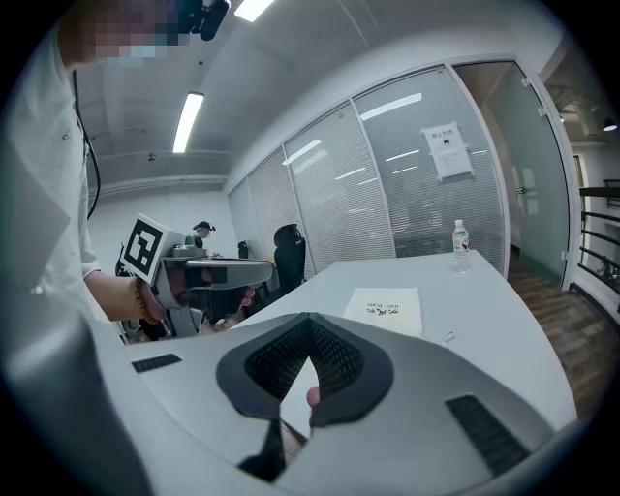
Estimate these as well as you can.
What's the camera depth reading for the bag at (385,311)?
0.42 m
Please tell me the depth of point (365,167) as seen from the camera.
1.31 m
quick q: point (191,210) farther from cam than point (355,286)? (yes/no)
Yes
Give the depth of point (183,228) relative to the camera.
2.55 m
